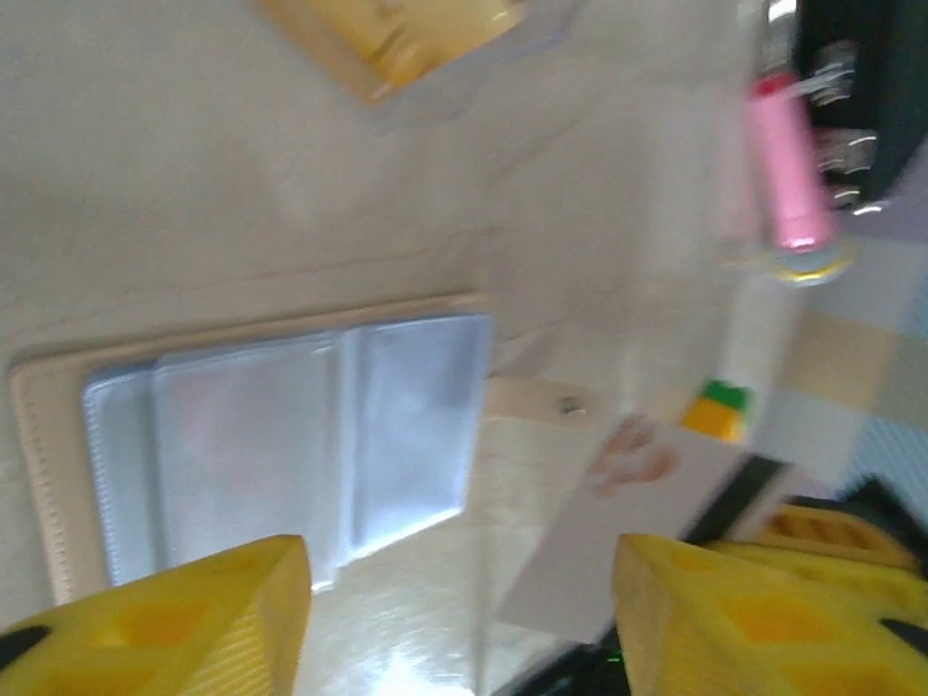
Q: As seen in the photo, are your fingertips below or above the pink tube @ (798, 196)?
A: In the photo, the fingertips are below the pink tube @ (798, 196).
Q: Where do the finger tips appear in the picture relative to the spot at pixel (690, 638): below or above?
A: In the picture, the finger tips are above the spot at pixel (690, 638).
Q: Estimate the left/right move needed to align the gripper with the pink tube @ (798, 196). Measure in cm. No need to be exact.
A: Maybe 23 cm right.
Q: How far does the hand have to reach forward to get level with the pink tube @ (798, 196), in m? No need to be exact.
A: That'd be 0.32 m.
